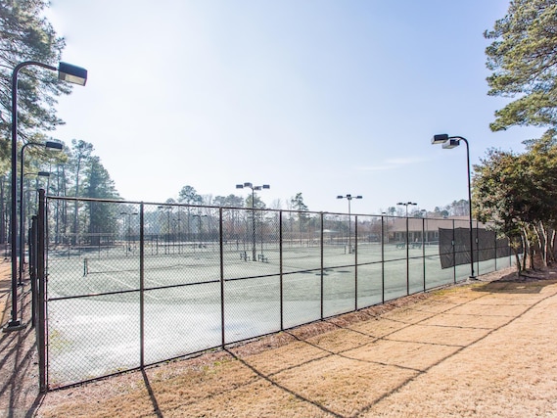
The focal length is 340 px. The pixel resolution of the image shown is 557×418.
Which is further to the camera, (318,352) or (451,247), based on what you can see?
(451,247)

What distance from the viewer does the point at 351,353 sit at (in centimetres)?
542

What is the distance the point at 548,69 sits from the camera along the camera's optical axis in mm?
11823

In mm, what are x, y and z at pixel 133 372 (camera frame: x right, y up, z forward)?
(-2094, -2362, 4851)

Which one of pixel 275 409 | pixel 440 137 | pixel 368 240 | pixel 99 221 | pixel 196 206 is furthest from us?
pixel 99 221

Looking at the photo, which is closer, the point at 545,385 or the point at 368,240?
the point at 545,385

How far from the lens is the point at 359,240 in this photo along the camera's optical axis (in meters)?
18.8

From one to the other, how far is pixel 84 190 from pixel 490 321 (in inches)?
2656

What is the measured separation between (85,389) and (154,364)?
0.98 meters

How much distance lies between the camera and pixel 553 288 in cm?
1047

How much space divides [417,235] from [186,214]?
50279 mm

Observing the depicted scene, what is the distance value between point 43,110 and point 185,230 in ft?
33.2

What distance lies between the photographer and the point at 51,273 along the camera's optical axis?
20707 millimetres

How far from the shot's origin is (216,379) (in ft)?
14.8

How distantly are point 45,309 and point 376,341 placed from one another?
205 inches

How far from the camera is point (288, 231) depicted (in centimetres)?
1482

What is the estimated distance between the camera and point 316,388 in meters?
4.07

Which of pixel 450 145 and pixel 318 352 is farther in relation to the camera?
pixel 450 145

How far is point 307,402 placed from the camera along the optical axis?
12.2ft

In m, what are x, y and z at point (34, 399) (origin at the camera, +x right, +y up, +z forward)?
(-2.93, -2.29, 4.03)

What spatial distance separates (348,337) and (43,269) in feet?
16.8

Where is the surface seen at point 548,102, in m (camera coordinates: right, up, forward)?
(10.03, 3.96, 12.44)

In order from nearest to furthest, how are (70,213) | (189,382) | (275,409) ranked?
(275,409) → (189,382) → (70,213)
